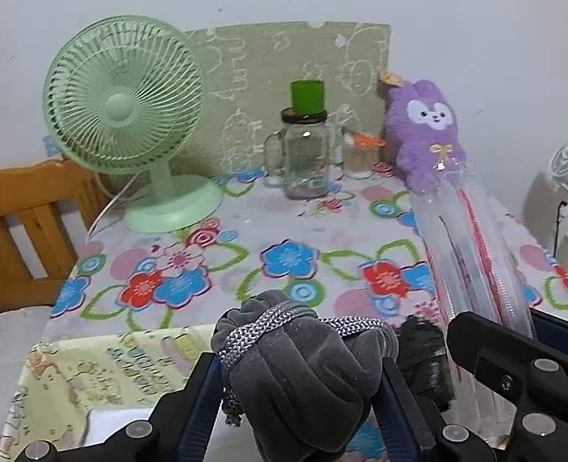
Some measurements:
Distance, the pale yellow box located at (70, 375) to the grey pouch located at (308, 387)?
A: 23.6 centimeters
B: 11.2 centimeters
A
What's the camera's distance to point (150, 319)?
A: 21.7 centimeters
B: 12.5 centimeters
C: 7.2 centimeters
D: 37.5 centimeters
D
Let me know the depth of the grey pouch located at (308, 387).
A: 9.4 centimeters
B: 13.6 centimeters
A
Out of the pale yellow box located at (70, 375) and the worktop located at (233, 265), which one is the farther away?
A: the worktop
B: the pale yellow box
A
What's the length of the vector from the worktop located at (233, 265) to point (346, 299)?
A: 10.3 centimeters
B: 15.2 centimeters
B
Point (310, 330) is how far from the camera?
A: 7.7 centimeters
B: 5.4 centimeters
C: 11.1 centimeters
C
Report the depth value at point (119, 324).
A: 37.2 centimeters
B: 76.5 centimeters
A
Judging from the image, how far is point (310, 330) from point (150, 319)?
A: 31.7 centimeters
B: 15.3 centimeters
A
